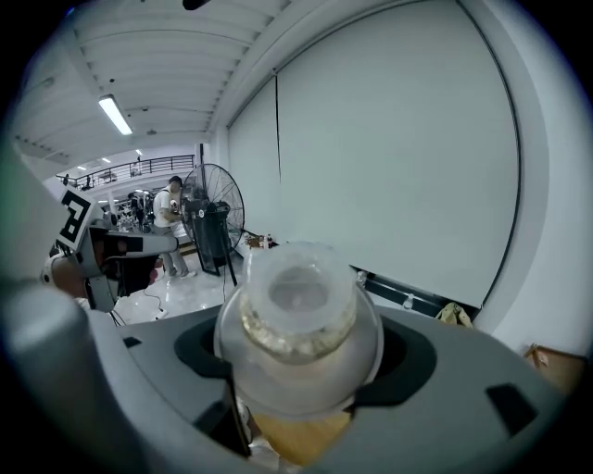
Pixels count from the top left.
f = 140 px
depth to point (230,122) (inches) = 83.6
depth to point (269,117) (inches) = 50.7
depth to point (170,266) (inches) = 71.2
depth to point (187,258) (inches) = 98.4
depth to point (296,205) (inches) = 50.8
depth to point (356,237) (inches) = 36.2
